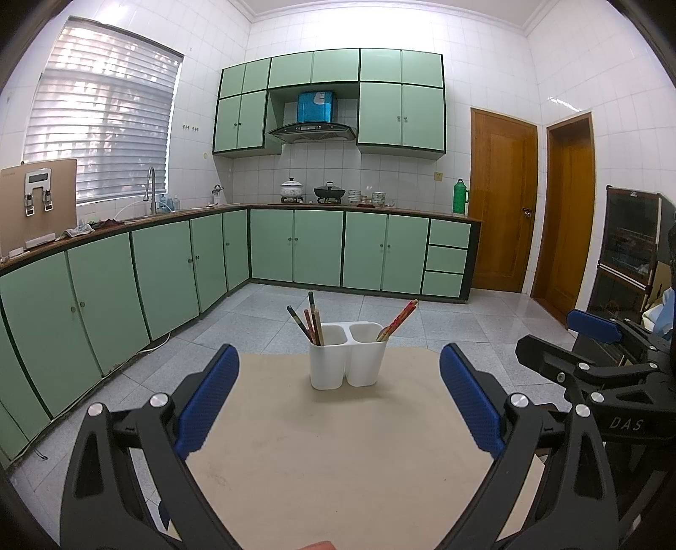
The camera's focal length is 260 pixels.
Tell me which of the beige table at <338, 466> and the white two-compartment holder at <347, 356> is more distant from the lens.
The white two-compartment holder.

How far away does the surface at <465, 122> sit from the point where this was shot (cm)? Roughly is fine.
223 centimetres.

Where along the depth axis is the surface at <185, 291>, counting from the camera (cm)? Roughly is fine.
154 centimetres.

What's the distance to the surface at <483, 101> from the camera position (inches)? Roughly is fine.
82 inches.

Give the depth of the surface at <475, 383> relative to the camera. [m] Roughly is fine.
0.09 metres.

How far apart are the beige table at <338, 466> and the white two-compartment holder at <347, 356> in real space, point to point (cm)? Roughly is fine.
21 centimetres.

